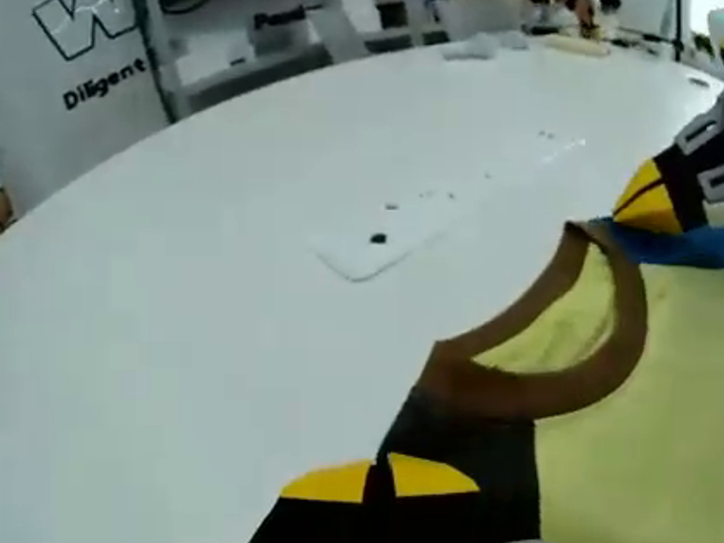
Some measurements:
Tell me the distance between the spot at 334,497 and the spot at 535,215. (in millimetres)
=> 203 mm
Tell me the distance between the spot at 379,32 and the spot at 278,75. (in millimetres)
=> 686 mm
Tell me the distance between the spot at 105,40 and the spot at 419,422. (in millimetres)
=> 2410 mm
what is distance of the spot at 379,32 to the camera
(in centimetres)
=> 185.6 cm
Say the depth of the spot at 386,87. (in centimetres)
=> 50.9 cm
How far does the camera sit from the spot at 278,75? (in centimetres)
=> 207.7 cm
